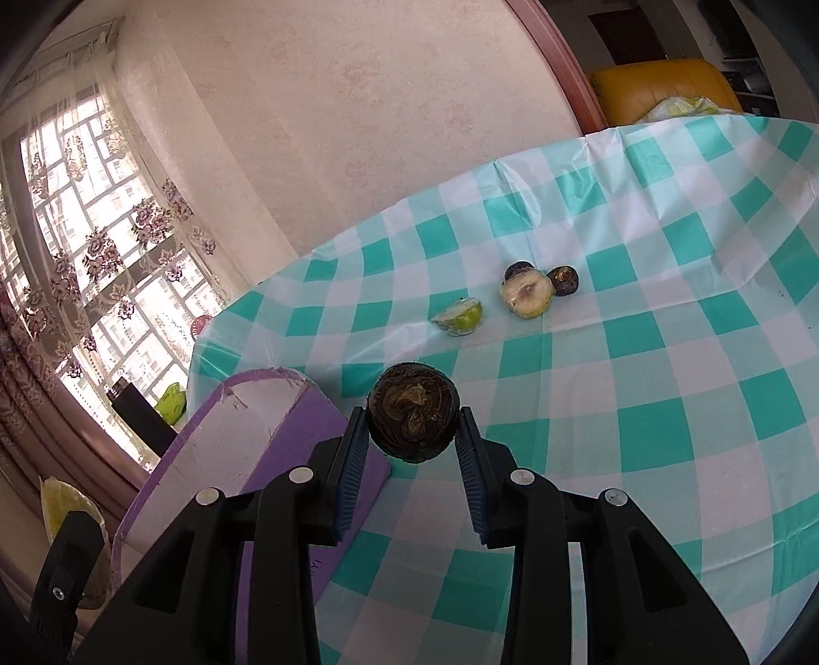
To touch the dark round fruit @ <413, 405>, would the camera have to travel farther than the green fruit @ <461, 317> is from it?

No.

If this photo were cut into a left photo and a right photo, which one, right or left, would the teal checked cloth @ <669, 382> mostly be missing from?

Left.

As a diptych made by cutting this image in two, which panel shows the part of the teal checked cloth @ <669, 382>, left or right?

Right.

